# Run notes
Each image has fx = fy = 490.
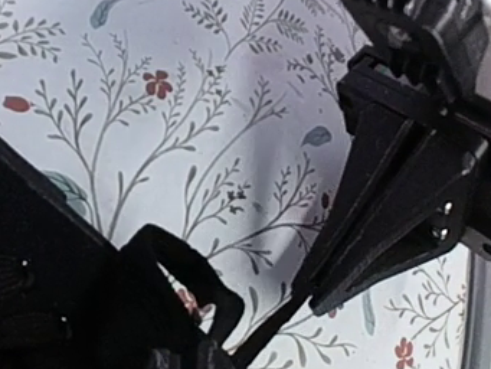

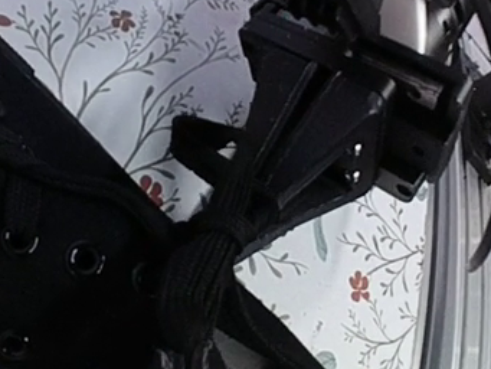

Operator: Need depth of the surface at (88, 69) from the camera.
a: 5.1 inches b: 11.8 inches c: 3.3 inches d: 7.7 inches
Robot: d
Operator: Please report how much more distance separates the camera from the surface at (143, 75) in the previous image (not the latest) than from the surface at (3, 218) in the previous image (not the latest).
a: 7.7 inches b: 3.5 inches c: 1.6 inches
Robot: b
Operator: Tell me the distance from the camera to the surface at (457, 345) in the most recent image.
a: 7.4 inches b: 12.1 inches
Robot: b
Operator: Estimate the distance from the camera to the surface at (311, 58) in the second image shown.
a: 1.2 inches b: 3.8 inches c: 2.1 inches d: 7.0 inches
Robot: d
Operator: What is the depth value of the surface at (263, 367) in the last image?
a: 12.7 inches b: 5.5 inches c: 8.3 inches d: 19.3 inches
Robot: b
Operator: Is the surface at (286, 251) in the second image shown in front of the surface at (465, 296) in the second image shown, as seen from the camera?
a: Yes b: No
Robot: a
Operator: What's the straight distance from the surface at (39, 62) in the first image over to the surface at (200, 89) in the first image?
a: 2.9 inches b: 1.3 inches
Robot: a
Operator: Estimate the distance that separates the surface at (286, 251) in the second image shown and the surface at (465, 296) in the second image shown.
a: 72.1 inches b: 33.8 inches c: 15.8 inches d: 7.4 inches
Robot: d
